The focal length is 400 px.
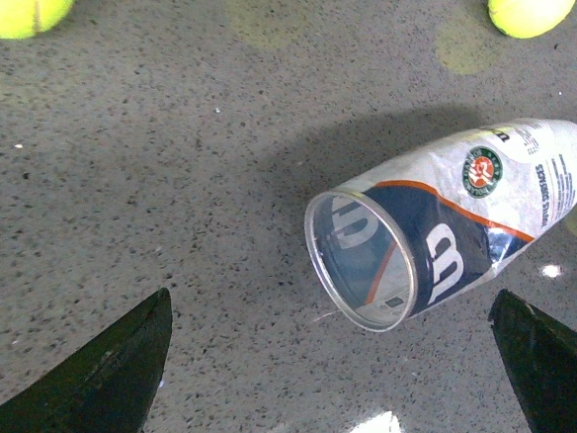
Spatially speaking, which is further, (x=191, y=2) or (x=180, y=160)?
(x=191, y=2)

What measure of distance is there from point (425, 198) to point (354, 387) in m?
0.115

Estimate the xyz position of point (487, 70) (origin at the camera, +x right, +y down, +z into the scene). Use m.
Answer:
(0.176, -0.129, 0.346)

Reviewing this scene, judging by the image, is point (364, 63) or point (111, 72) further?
point (364, 63)

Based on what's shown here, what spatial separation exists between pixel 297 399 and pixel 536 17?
359 millimetres

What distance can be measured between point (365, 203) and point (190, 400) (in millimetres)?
124

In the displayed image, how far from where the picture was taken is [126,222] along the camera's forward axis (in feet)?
0.625

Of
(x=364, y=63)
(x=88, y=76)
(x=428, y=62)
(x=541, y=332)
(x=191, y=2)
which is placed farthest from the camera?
(x=428, y=62)

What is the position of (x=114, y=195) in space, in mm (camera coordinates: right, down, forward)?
(-84, -10, 191)

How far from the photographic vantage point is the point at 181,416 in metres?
0.181

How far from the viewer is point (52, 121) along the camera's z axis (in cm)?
18.7

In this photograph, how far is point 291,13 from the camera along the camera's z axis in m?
0.264

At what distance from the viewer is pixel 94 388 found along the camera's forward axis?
68mm

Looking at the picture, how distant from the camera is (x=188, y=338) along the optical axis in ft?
0.624

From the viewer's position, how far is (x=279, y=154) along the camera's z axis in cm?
23.5

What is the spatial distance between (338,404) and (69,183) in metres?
0.180

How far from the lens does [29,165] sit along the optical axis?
0.586ft

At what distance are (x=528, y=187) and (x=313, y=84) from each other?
0.145m

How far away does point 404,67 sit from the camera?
300mm

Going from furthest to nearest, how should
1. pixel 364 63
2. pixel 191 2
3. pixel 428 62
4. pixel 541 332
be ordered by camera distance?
pixel 428 62 > pixel 364 63 > pixel 191 2 > pixel 541 332

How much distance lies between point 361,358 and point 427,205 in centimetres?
10.0

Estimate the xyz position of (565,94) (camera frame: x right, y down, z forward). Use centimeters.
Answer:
(28.1, -12.4, 39.5)

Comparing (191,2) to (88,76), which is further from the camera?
(191,2)
